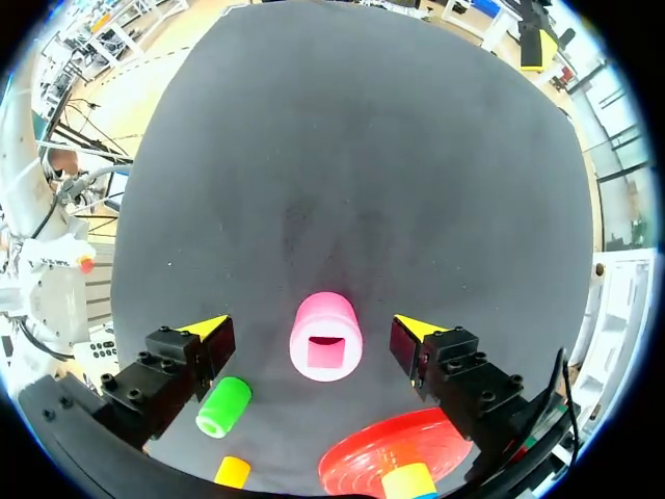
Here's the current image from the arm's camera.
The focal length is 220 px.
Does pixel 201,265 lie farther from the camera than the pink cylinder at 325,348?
yes

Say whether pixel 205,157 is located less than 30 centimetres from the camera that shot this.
yes

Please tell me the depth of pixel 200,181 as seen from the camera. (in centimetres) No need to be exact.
15

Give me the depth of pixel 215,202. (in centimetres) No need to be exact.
15

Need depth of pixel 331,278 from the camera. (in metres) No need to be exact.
0.14

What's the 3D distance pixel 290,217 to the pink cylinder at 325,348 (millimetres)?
87

